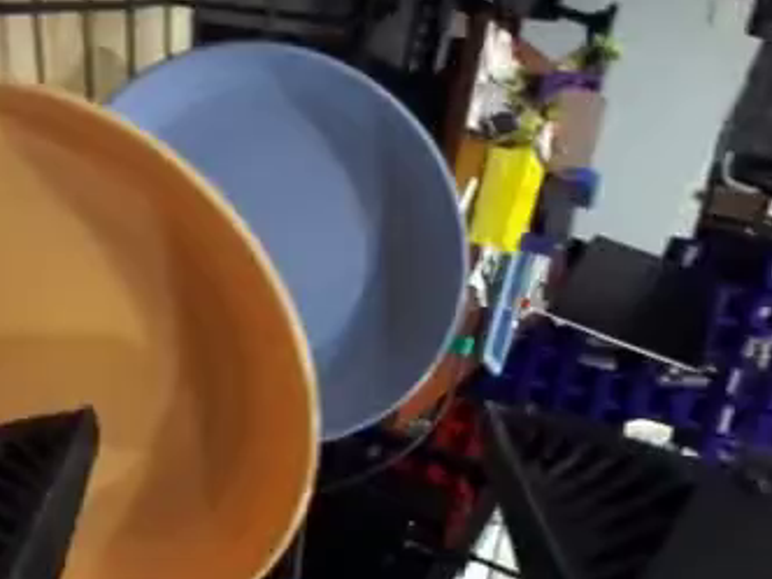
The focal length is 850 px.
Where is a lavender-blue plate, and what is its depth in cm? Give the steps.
Pixel: (340, 233)
Edges: (219, 44), (428, 366)
Size in the image = sqrt((428 - 219)^2 + (366 - 44)^2) = 384 px
True size: about 15.5 cm
Depth = focal length * true size / size in the image = 850 * 15.5 / 384 = 34.3 cm
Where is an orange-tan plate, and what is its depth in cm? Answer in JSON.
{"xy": [61, 349], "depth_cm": 26.6}
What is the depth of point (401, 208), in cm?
34.7
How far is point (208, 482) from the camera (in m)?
0.266
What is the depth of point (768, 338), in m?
3.524
